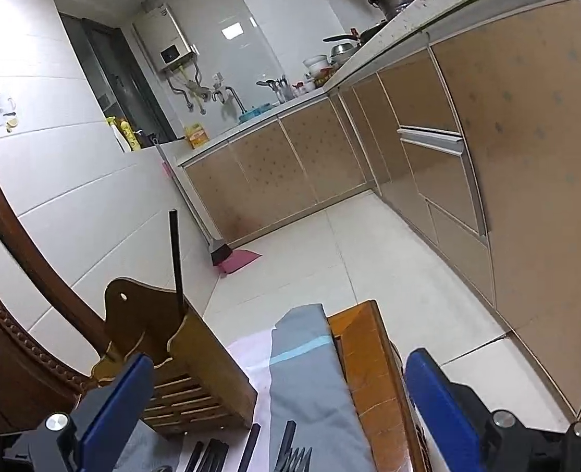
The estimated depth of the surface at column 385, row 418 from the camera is 24.6 cm.
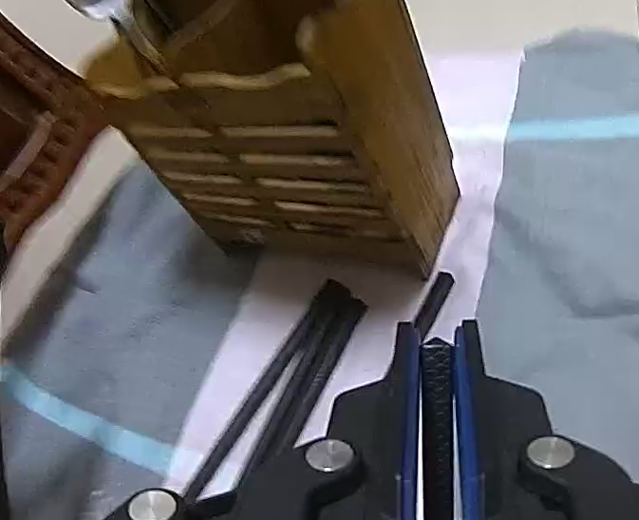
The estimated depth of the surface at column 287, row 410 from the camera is 25.7 cm.
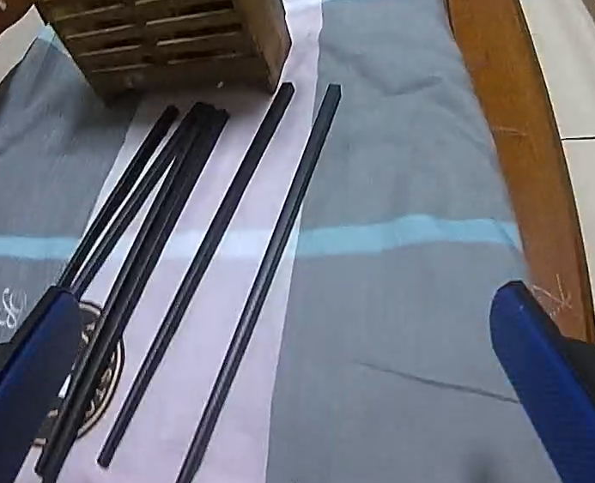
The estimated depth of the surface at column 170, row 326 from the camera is 23.3 cm.
